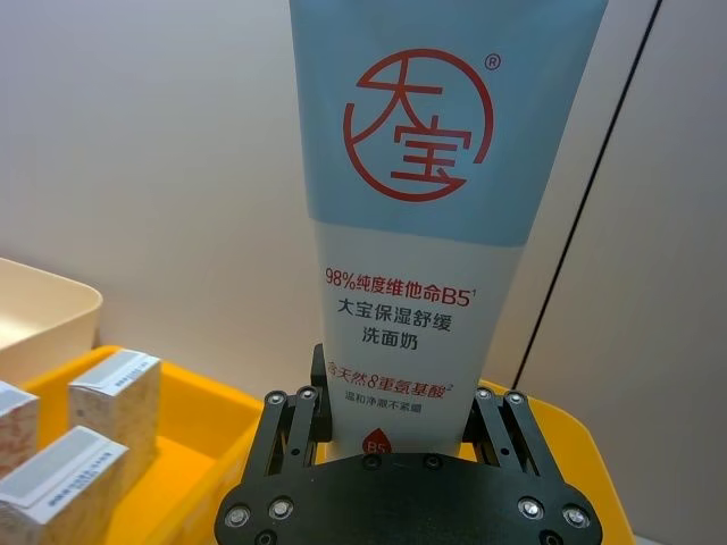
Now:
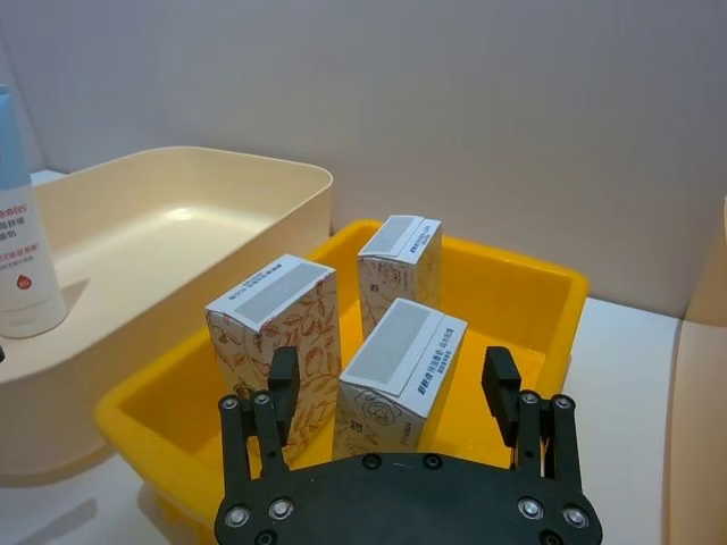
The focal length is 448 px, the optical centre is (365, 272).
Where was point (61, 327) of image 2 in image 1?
out of view
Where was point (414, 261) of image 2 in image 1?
[114, 394]
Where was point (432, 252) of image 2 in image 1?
[145, 384]
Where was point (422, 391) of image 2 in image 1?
[51, 504]
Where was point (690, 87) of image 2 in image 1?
hidden
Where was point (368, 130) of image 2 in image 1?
[142, 265]
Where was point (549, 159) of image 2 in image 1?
[277, 312]
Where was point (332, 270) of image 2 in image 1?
[34, 398]
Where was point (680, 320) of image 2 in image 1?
hidden
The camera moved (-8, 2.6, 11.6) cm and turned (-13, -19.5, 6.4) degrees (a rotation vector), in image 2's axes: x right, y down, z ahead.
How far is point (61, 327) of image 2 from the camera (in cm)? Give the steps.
In image 1: out of view, so can't triangulate
Depth by eye ≈ 35.7 cm
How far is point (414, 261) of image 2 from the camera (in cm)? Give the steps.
In image 1: (114, 394)
Lens distortion: small
Corrected for the turn = (114, 394) rotated by (13, 19.5, -6.4) degrees = (301, 297)
Parallax in x = 301 − 414 = -113 px
Pixels from centre = 301 − 365 = -64 px
Depth = (focal length × move right − pixels from centre × move ahead) ÷ parallax = (448 × (-8) − (-64) × 11.6) ÷ (-113) = (-3584 − (-742.4)) ÷ (-113) = -2841.6 ÷ (-113) = 25.1 cm
